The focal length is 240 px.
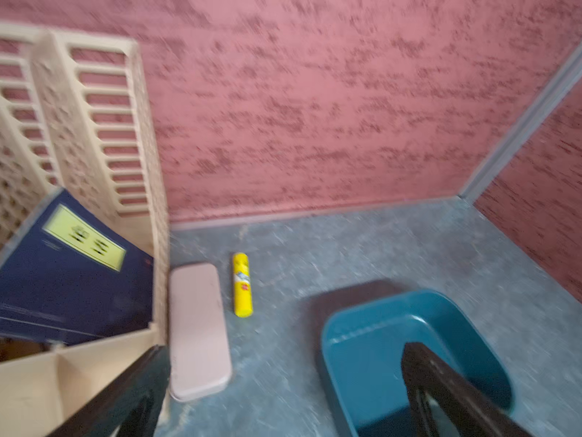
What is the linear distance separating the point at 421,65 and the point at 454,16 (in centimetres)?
7.3

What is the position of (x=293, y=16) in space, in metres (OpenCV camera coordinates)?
(0.002, -0.252, 0.326)

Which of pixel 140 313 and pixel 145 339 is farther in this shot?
pixel 140 313

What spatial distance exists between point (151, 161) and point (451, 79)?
0.558 metres

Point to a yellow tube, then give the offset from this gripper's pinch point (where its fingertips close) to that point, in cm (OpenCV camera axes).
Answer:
(242,283), offset (-7.5, 4.6, 28.8)

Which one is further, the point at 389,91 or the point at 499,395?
the point at 389,91

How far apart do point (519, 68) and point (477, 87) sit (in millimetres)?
99

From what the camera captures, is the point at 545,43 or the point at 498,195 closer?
the point at 545,43

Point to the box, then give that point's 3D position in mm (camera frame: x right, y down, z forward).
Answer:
(375, 339), at (131, 178, 389)

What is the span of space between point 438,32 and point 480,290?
1.522ft

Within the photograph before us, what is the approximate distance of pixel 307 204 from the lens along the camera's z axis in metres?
0.592

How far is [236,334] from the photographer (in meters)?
0.355

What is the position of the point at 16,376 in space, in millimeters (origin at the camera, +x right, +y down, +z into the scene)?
(-251, 135, 218)

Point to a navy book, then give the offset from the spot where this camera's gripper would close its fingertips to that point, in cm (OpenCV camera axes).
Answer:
(60, 271), offset (-23.1, 0.0, 14.6)

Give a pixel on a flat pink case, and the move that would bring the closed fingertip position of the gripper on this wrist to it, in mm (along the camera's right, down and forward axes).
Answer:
(198, 333), offset (-119, 89, 222)

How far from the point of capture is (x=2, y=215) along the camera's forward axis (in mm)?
280

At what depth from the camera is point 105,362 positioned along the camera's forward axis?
258 millimetres

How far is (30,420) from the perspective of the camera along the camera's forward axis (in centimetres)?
23.0

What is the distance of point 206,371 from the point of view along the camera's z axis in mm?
292

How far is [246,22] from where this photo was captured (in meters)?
0.313

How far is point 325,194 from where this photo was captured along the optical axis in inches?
23.35
